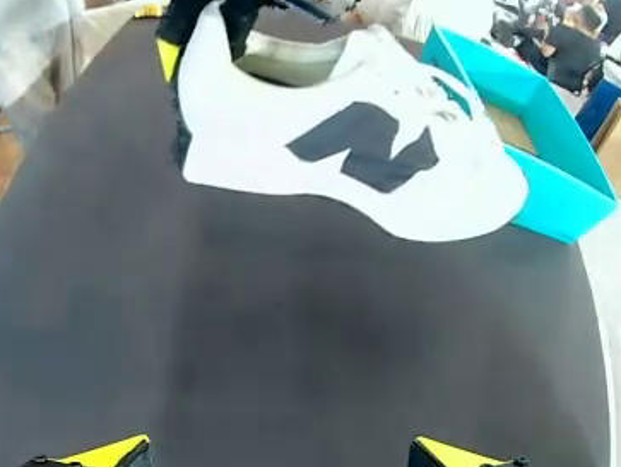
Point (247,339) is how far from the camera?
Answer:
34.9 cm
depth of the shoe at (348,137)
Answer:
22.1 cm
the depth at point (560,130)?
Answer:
59.9 cm
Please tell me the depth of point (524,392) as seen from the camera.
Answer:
37.9 cm
